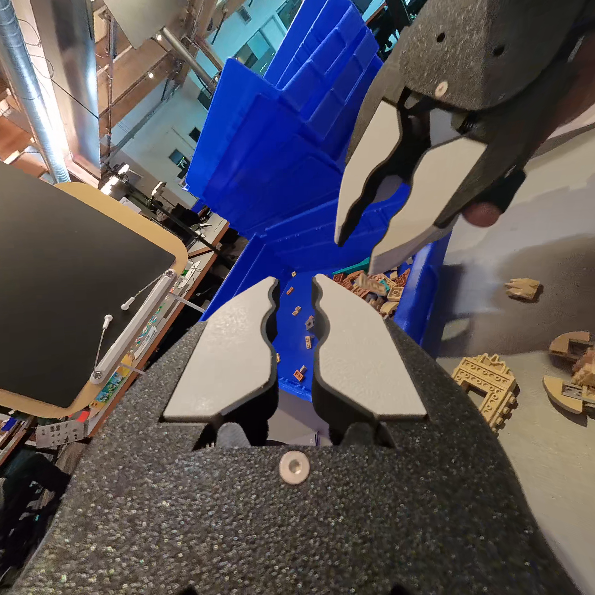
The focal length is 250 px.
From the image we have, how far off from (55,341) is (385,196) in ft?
1.602

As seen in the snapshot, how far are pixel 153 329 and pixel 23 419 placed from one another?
136.35 inches

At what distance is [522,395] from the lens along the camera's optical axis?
0.168m

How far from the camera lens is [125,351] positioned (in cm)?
41.4

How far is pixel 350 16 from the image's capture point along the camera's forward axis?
0.305m

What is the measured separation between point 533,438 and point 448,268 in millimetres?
157

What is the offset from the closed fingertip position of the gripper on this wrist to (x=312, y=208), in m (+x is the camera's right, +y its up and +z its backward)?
(0.020, 0.106, -0.182)

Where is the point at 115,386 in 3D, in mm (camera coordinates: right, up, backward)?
(-1030, -501, -1410)

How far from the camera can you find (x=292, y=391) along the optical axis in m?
0.203

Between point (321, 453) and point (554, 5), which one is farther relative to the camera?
point (554, 5)

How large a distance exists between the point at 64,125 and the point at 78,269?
5.561 m

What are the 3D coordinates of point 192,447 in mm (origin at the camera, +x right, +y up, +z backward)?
(-24, -34, -56)

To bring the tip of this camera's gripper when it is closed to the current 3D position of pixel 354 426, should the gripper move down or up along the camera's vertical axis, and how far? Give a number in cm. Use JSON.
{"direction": "down", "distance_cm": 4.1}

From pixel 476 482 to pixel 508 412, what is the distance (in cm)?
16.3

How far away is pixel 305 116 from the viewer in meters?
0.262

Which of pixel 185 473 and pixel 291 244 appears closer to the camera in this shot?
pixel 185 473

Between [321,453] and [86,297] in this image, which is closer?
[321,453]

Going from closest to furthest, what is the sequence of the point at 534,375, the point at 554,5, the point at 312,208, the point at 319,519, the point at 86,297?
the point at 319,519, the point at 554,5, the point at 534,375, the point at 312,208, the point at 86,297

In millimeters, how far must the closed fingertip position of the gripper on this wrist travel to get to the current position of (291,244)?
272

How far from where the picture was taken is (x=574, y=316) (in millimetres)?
172

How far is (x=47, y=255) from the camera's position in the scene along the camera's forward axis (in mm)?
391

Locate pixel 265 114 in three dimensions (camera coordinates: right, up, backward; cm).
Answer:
(-3.4, 19.3, -26.4)

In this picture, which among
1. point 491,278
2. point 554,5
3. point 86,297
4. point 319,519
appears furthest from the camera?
point 86,297

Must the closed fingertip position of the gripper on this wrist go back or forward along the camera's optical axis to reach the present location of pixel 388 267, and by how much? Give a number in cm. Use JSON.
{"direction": "forward", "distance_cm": 2.8}

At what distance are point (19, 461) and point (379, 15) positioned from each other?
629.7cm

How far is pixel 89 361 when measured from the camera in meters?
0.386

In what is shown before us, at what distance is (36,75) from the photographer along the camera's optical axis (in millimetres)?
2728
